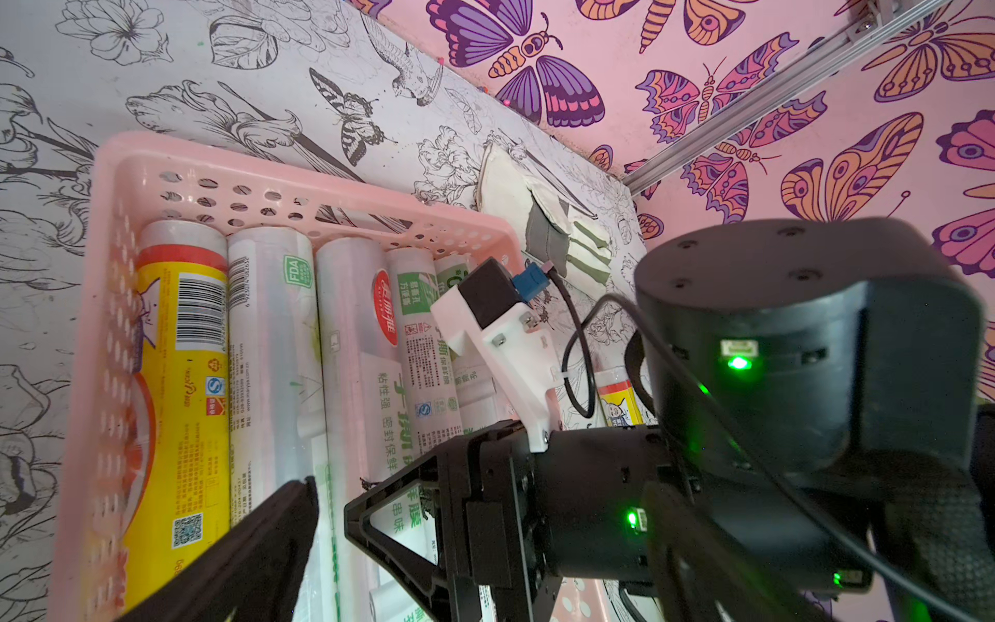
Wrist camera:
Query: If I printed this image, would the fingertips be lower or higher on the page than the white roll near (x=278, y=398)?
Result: Lower
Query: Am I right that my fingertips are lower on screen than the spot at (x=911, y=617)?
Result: No
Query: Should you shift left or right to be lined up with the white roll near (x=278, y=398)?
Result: Left
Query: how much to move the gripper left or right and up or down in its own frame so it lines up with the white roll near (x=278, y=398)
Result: 0.110 m left, 0.039 m down
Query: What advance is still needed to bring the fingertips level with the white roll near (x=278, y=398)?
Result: 0.085 m
